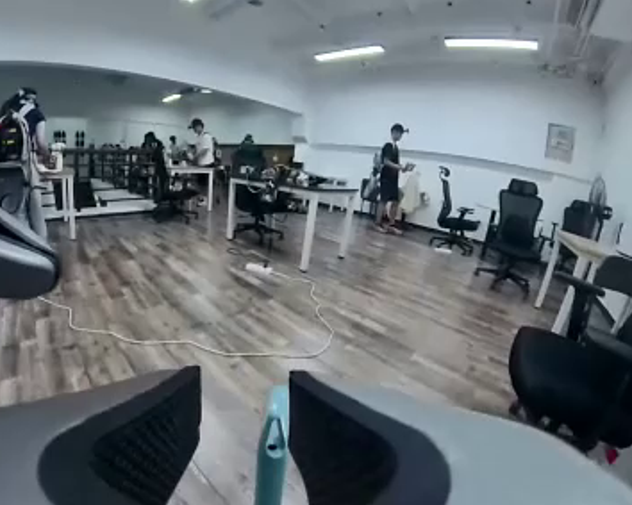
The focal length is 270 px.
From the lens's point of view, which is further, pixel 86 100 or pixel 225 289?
pixel 86 100

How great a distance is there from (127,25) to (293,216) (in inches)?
162.13

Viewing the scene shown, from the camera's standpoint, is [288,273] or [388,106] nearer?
[288,273]

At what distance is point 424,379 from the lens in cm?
136.3

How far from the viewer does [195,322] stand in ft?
4.758

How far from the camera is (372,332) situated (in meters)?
1.731

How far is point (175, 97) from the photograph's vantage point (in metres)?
4.679

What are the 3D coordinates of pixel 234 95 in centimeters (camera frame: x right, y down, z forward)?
(-138.5, -293.8, 436.4)

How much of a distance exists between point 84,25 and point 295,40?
3660mm

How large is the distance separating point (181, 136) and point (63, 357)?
18.336 ft

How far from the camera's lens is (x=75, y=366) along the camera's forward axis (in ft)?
2.806

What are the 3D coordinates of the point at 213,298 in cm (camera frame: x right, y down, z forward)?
(-69.3, 32.7, 173.2)

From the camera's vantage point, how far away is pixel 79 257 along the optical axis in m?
1.807

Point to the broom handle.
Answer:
(266, 498)

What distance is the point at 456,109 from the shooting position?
4.424 meters

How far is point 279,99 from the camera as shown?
520.0cm

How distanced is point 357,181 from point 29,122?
5647 millimetres

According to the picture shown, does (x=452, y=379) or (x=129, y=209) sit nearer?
(x=452, y=379)
